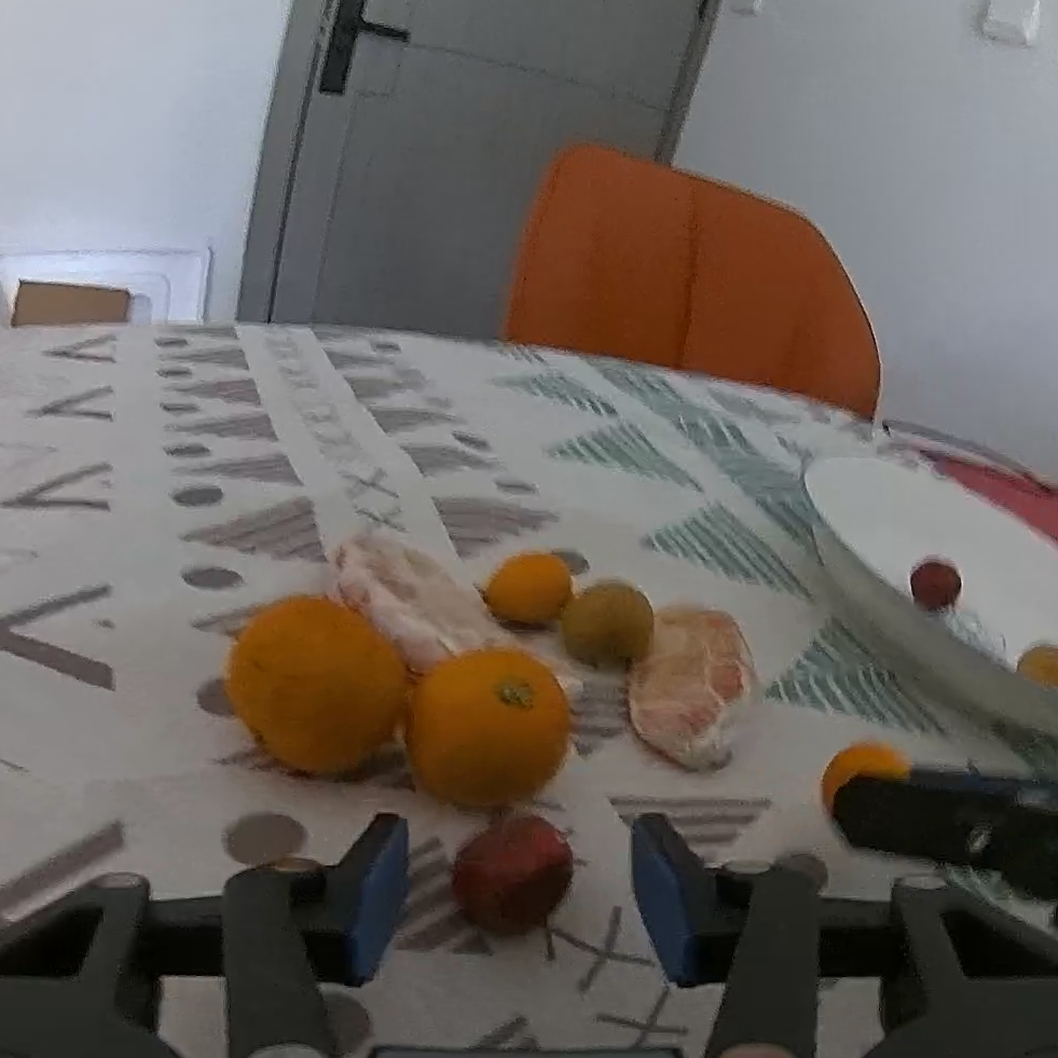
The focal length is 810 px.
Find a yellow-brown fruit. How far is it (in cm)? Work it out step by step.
Pixel: (313, 677)
Opposite edges: (251, 620), (378, 748)
Size in pixels = √((378 − 251)² + (748 − 620)²) = 180 px
Real size ≈ 4.1 cm
Depth = focal length × real size / size in pixels = 810 × 4.1 / 180 = 18.4 cm
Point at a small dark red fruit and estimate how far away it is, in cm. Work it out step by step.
Pixel: (517, 867)
Opposite edges: (462, 911), (566, 841)
Size in pixels = √((566 − 462)² + (911 − 841)²) = 125 px
Real size ≈ 2.6 cm
Depth = focal length × real size / size in pixels = 810 × 2.6 / 125 = 16.8 cm
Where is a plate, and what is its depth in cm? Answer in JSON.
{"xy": [888, 517], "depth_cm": 37.2}
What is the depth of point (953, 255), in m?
0.96
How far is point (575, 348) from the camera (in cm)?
71.4
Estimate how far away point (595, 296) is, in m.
0.72
